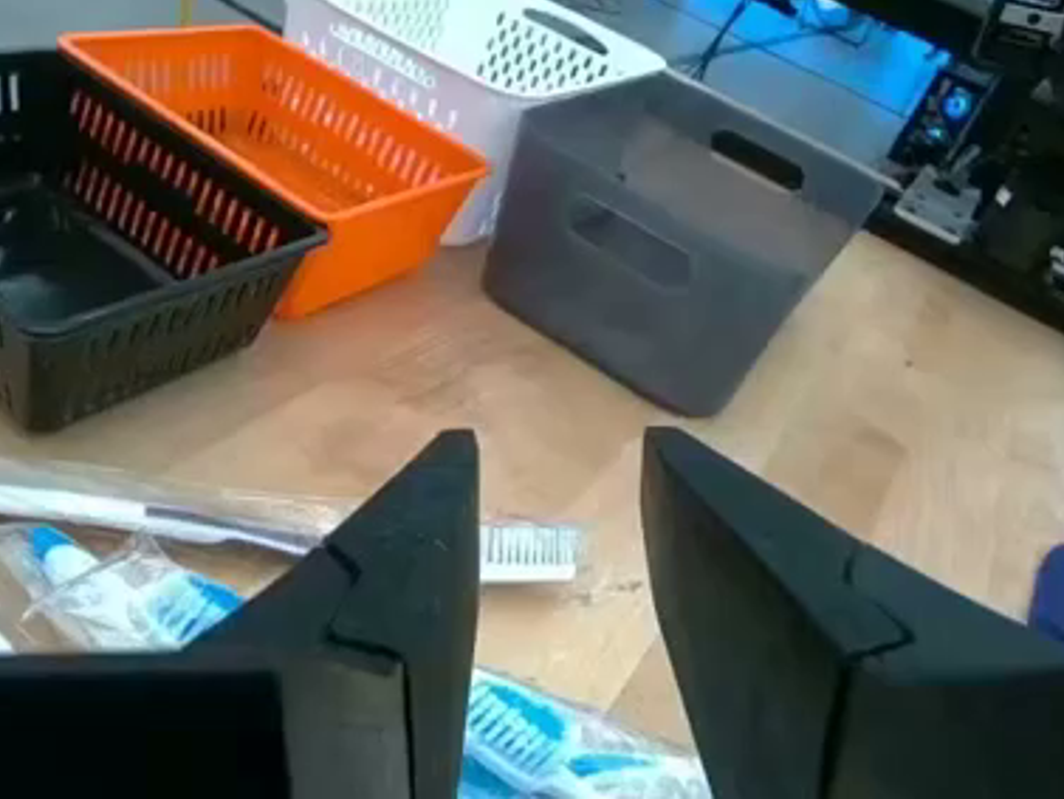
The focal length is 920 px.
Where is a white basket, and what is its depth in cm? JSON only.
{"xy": [410, 49], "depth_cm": 40.0}
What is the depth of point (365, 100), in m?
0.417
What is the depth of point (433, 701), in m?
0.069
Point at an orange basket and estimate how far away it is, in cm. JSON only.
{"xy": [283, 117], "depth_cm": 44.3}
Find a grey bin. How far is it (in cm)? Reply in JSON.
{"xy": [760, 201], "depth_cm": 51.0}
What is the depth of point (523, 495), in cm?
31.3
